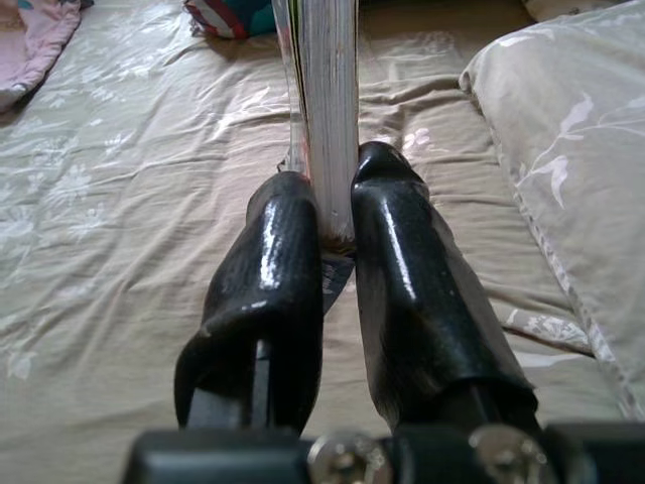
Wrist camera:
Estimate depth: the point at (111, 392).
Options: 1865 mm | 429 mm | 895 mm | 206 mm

429 mm

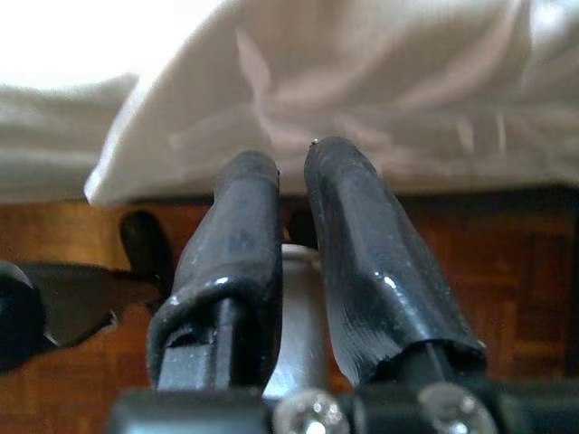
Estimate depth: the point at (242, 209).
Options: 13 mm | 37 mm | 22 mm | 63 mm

63 mm

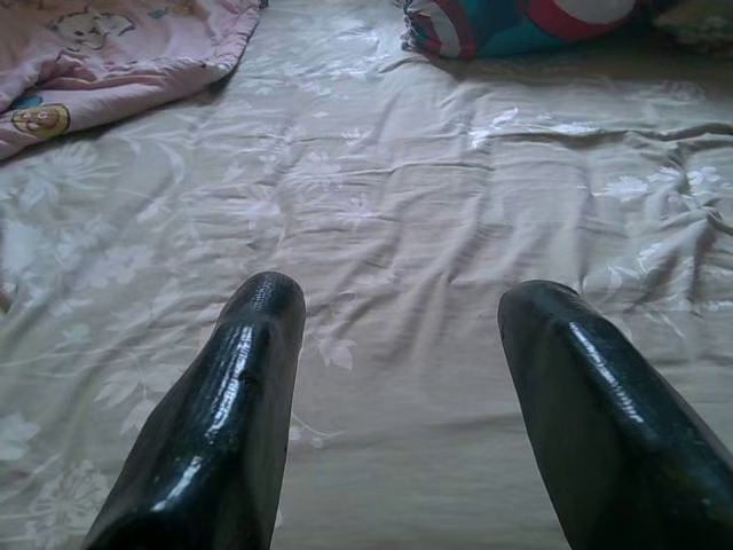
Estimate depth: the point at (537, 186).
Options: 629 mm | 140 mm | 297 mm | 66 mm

629 mm

